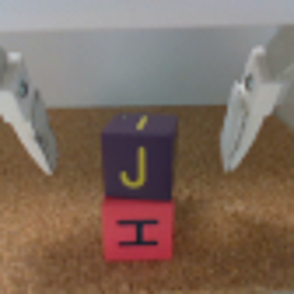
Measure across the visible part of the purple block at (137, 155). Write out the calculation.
Real size ≈ 3.1 cm
Edges: (103, 155), (169, 155)
Size in pixels = 169 − 103 = 66 px
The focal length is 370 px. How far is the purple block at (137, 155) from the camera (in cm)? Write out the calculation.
Distance from the camera = focal length × real size ÷ size in pixels = 370 × 3.1 ÷ 66 = 17.4 cm
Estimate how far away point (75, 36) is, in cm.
42.1
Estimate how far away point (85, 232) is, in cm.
21.6
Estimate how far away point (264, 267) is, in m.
0.188
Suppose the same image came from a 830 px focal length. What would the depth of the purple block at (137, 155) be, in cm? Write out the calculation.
Distance from the camera = focal length × real size ÷ size in pixels = 830 × 3.1 ÷ 66 = 39.0 cm
